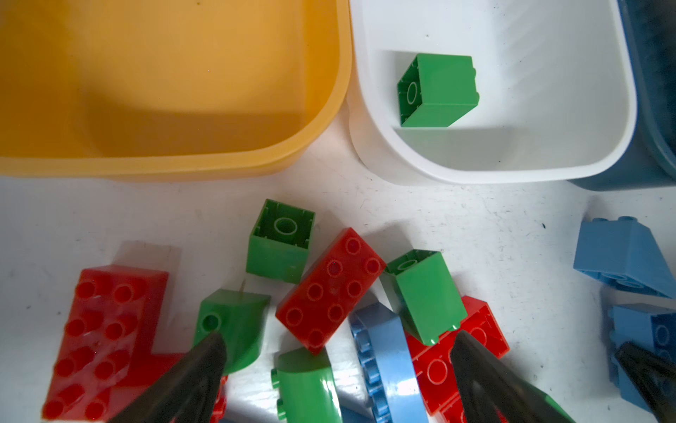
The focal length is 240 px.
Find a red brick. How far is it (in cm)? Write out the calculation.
Location: (331, 289)
Edge pixels: (309, 270), (353, 309)
Span in the image = √((353 - 309)² + (309 - 270)²) = 59 px
Actual span ≈ 3.3 cm
Distance from the camera = focal length × actual span / span in the image = 240 × 3.3 / 59 = 13.4 cm
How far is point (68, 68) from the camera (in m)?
0.136
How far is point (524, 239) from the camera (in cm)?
18.7
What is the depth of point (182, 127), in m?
0.147
